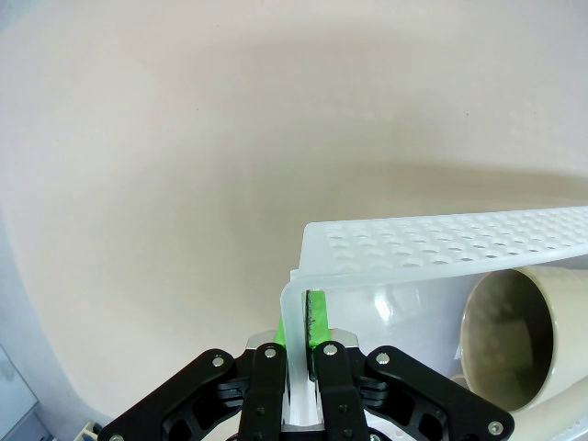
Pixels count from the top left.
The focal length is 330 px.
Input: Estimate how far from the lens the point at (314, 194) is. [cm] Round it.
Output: Depth: 23 centimeters.
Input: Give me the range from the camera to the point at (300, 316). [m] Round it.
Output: Maybe 0.11 meters.
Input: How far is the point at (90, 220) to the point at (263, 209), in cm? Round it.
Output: 18 centimeters
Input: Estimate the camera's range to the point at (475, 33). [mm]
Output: Roughly 166 millimeters from the viewpoint.
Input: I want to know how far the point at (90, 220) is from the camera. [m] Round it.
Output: The camera is 0.28 meters from the point at (90, 220).
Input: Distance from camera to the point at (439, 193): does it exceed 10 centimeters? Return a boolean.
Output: true
